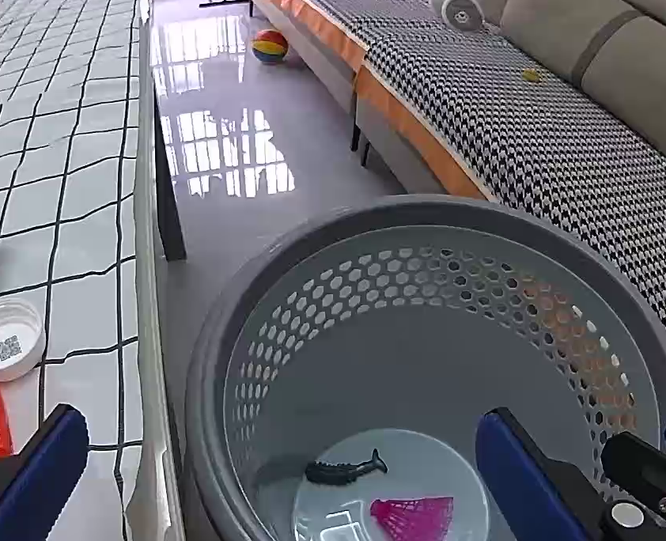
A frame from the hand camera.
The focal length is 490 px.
Quick check: how far is the dark spiky toy seen at (346,469) from the grey perforated basket seen at (441,220)?
Answer:
Roughly 0.259 m.
Quick check: how far is the coloured ball seen at (269,46) from the white cap seen at (4,340)?
Answer:
Roughly 2.168 m.
Quick check: how far is the pink shuttlecock seen at (414,524) from the long grey sofa seen at (639,77)?
Answer:
Roughly 1.190 m.
Quick check: how far is pixel (579,176) from pixel (228,393)?
Answer:
Roughly 0.818 m.
